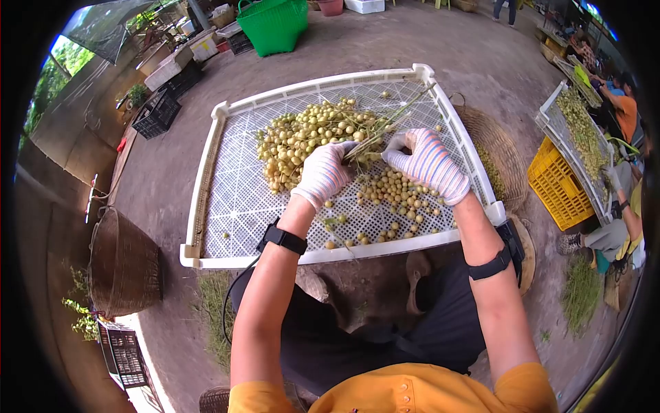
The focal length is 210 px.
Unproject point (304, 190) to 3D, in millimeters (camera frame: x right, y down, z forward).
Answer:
(-47, -19, 310)

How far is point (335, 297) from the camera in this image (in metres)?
0.698

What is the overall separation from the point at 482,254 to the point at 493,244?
21mm

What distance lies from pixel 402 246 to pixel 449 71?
4.369ft

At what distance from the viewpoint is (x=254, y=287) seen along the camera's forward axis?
0.849 feet

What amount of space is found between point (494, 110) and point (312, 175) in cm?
126.3

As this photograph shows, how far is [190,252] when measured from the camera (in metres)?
0.435

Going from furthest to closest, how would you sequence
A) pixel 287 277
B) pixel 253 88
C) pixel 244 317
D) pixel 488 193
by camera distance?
pixel 253 88 > pixel 488 193 > pixel 287 277 > pixel 244 317

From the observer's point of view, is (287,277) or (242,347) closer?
(242,347)

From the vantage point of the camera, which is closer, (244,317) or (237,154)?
(244,317)

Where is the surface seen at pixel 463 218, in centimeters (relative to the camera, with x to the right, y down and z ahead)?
(17.2, 2.1, 24.7)

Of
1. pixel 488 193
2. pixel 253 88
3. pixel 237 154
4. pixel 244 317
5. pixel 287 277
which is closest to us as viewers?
pixel 244 317

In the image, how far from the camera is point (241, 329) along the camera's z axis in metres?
0.223

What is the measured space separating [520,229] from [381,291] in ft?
1.783

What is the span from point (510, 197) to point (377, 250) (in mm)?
691

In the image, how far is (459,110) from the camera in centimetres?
72.2

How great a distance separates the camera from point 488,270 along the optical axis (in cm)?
22.5

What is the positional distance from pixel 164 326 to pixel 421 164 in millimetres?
1273

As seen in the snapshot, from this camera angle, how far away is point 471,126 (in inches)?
30.31

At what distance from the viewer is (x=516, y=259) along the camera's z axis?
234 millimetres

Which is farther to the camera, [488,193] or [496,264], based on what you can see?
[488,193]

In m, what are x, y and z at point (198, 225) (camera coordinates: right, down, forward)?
(-0.383, 0.063, 0.499)

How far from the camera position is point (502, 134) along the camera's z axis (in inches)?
26.76
